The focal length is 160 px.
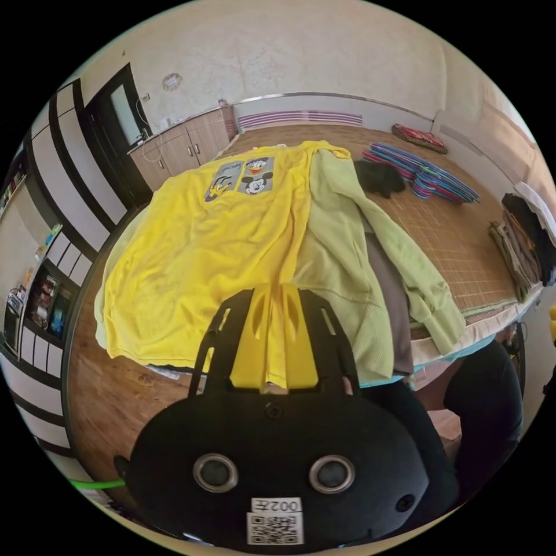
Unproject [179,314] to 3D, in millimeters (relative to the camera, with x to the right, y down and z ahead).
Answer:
(-139, 45, 197)

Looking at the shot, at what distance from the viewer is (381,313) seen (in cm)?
16.4

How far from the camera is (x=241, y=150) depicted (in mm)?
840

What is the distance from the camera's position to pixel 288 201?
306mm

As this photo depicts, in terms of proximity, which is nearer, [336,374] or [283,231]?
[336,374]

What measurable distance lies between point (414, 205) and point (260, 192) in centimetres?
45.9

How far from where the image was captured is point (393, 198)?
1.261 feet

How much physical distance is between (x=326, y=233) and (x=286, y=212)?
98 mm

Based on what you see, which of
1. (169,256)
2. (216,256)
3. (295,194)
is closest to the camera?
(216,256)

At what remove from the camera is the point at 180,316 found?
0.198 m

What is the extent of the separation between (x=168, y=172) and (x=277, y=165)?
1.844 m

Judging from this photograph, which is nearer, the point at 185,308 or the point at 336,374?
the point at 336,374

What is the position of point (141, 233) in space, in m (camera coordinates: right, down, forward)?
(-0.330, -0.115, 0.291)

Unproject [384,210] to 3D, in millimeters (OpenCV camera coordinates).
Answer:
(272, -186, 354)

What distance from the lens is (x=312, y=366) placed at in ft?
0.216

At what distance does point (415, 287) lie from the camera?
201 millimetres

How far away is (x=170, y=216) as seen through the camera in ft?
1.073

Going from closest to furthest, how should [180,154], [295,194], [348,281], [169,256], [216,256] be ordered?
[348,281]
[216,256]
[169,256]
[295,194]
[180,154]

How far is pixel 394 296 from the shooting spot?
202mm

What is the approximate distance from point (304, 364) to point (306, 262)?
0.166 m

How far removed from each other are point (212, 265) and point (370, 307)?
21.6 cm

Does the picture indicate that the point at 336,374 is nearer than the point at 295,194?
Yes

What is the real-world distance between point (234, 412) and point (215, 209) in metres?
0.369
